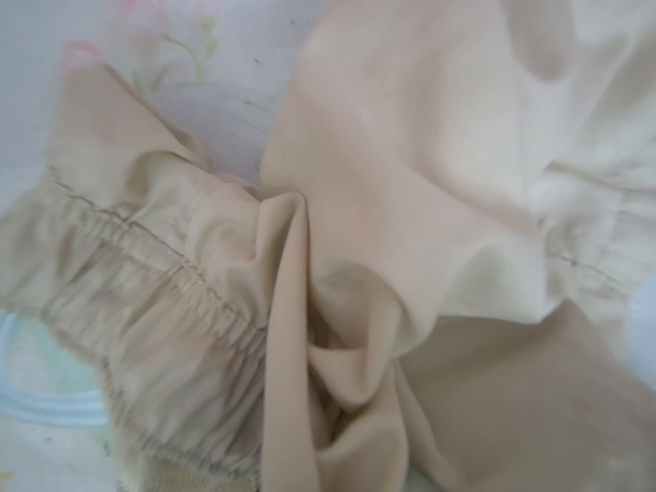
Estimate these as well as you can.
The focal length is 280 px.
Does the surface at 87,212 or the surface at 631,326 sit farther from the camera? the surface at 631,326
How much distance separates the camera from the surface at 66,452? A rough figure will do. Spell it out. one hundred fifty-six millimetres
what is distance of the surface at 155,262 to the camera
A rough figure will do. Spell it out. ninety-six millimetres
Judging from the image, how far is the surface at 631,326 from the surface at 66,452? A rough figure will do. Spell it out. two hundred eighty-six millimetres
